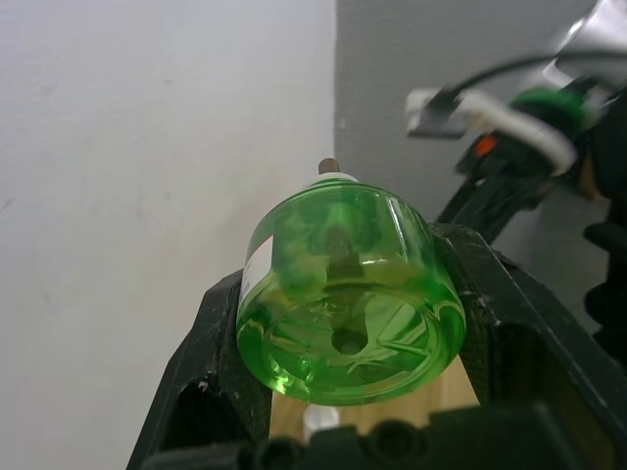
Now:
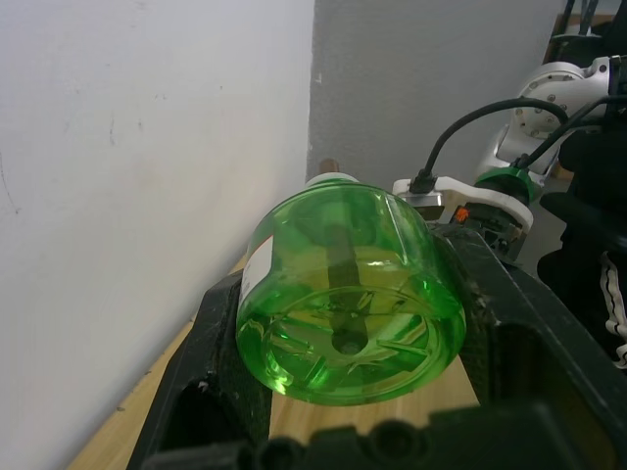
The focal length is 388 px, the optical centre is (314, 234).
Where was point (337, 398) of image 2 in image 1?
on the gripper
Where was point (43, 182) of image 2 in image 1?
[57, 263]
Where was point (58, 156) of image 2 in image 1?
[71, 235]
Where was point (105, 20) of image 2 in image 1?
[116, 102]
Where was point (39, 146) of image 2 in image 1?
[53, 228]
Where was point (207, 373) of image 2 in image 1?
on the gripper
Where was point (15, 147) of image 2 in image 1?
[29, 233]
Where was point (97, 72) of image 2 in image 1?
[109, 151]
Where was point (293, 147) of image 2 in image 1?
hidden
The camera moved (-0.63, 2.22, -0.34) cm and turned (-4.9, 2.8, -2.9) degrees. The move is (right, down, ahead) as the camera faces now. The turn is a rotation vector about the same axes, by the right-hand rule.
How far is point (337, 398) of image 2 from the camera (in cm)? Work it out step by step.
In image 1: it moves with the camera, so can't triangulate
Depth ≈ 8.4 cm
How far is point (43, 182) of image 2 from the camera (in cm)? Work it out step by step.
In image 1: (57, 263)
Lens distortion: small
Without the rotation = (57, 263) rotated by (4.9, -2.8, 2.9) degrees = (29, 216)
Disparity in y = 216 - 182 = 34 px
Pixels from centre = 216 - 234 = -18 px
Depth = (focal length × move down - pixels from centre × move ahead) / disparity = (388 × 2.22 - (-18) × (-0.34)) / 34 = (861.36 - 6.12) / 34 = 855.24 / 34 = 25.2 cm
